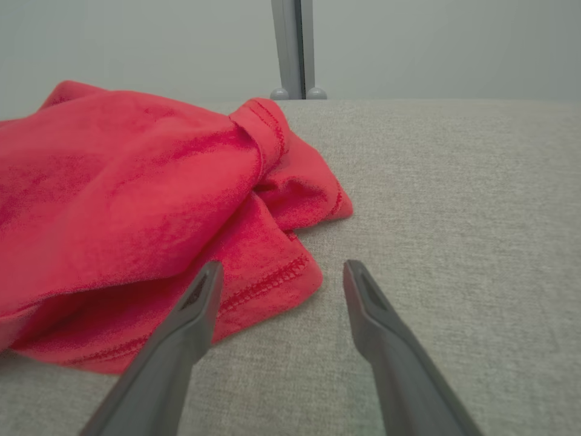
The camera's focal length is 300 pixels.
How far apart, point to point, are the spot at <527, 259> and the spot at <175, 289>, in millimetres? Approx. 151 millimetres.
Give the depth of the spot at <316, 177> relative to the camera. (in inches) Approx. 5.5 inches.
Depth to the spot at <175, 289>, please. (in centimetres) Approx. 11.6 centimetres.
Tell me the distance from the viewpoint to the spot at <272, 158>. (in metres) Approx. 0.129 metres.
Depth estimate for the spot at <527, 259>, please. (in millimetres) Approx. 132 millimetres.
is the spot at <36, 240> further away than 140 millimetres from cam Nope.
